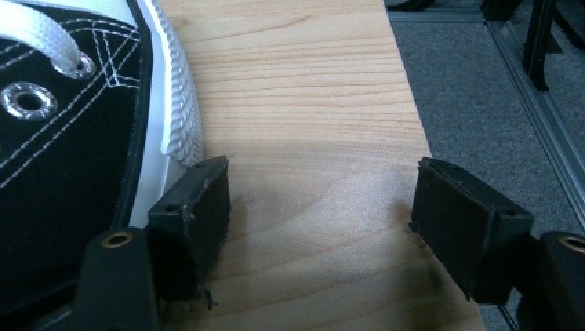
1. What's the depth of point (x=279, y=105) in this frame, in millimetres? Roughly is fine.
131 mm.
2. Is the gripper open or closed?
Open
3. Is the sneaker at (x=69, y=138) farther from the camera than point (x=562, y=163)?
No.
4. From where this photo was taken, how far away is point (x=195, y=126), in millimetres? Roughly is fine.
106 mm.
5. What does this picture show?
A gripper's two black fingers are held apart above a light wood-grain surface, with part of a black and white sneaker at the left and grey carpet at the right.
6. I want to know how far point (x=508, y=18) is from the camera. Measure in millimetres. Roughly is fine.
1061 mm.
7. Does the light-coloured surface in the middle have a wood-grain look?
Yes, it does
